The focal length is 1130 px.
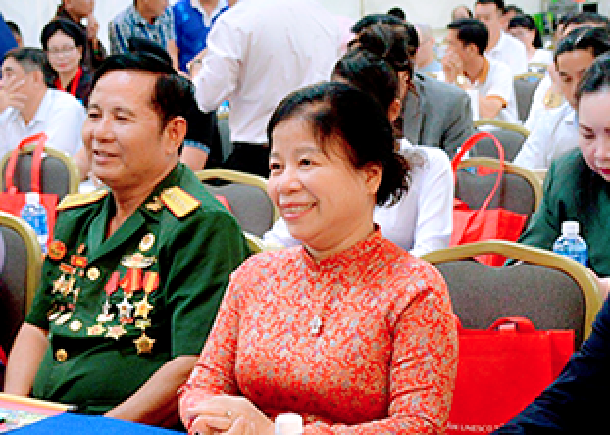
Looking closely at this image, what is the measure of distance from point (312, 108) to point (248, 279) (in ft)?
1.00

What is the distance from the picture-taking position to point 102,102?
7.46ft

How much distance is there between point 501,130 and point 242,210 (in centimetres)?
190

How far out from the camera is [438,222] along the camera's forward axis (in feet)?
10.1

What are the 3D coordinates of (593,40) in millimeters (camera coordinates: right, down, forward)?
(995, -609, 3914)

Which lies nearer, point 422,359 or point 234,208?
point 422,359

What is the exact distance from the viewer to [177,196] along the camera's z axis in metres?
2.25

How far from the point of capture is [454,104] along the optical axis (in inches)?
171

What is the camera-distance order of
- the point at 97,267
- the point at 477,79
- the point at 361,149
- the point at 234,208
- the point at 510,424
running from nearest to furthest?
the point at 510,424
the point at 361,149
the point at 97,267
the point at 234,208
the point at 477,79

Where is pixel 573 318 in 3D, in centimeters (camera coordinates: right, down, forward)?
(49, 18, 202)

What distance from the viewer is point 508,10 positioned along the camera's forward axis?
448 inches

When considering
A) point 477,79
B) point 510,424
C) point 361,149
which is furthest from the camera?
point 477,79

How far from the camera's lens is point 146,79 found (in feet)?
7.50

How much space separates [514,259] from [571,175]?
73 centimetres

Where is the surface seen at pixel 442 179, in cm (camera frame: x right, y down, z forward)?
(38, -10, 311)

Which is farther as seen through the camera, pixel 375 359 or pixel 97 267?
pixel 97 267

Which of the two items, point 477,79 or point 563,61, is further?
point 477,79

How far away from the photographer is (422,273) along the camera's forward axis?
1.74 meters

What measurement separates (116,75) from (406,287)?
875 mm

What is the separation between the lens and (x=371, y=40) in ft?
11.2

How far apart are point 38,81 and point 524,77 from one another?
13.8 ft

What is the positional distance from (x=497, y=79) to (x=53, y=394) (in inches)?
197

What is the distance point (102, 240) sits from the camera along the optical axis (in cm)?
229
